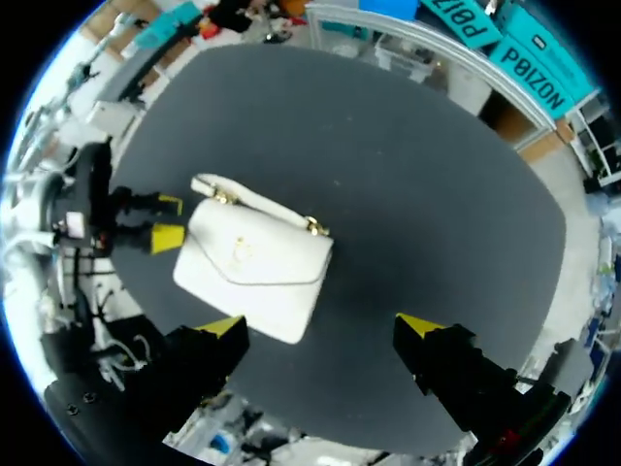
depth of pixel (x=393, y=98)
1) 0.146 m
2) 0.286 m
2
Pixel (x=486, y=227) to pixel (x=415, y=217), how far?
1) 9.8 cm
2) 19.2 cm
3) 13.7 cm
3
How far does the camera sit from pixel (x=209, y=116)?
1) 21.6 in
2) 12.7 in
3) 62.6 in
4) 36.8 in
2
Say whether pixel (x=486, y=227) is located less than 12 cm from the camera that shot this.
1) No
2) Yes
1
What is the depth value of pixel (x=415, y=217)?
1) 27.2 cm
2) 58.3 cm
1
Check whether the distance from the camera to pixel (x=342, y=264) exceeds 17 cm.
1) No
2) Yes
2
